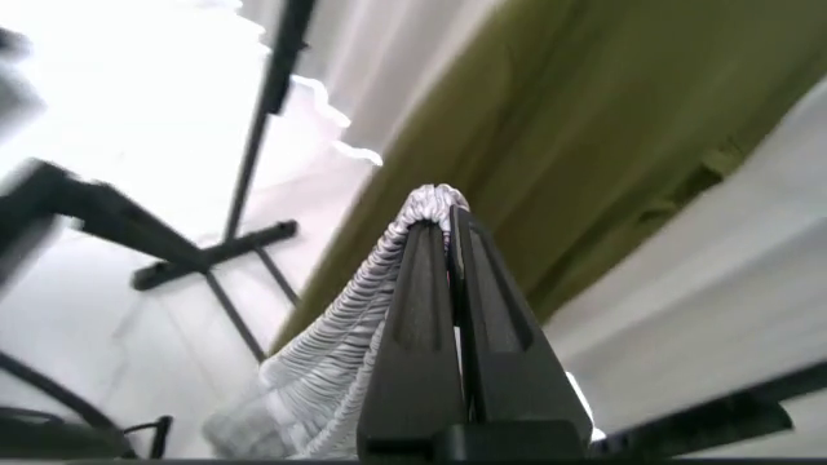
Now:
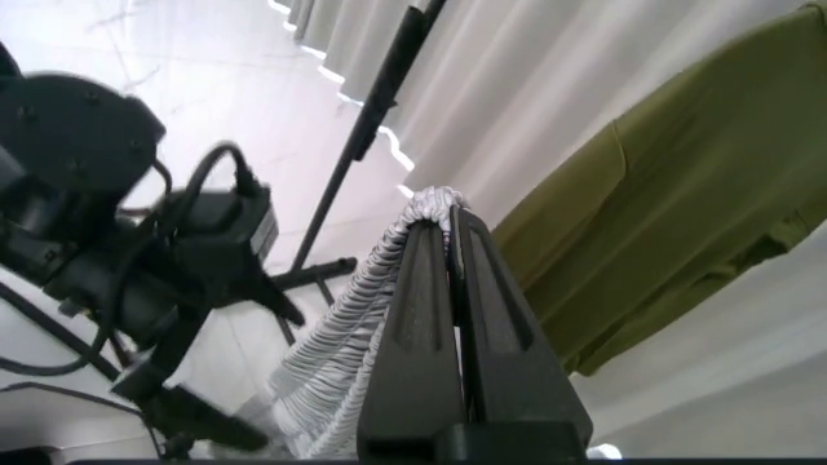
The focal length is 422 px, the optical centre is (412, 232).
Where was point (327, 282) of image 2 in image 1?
[267, 249]
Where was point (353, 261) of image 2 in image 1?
[293, 224]
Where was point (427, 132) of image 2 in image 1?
[359, 82]
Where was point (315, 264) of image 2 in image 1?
[252, 231]
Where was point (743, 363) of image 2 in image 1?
[676, 285]
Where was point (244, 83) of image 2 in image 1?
[150, 40]
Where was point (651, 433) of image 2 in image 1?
[598, 359]
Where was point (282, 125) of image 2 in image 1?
[199, 85]
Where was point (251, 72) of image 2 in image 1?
[156, 27]
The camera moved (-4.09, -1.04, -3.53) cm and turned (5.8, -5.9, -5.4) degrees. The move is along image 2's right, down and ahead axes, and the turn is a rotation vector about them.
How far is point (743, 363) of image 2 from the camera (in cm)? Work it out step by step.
In image 1: (676, 285)
Lens distortion: small
Corrected for the turn = (676, 285) rotated by (-5.8, 5.9, 5.4) degrees = (739, 364)
Shift in x = 739 - 743 = -4 px, too small to triangulate
Estimated depth ~ 92.4 cm
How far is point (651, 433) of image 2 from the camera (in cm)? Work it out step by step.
In image 1: (598, 359)
Lens distortion: small
Corrected for the turn = (598, 359) rotated by (-5.8, 5.9, 5.4) degrees = (645, 437)
Shift in x = 645 - 651 = -6 px, too small to triangulate
Estimated depth ~ 110.0 cm
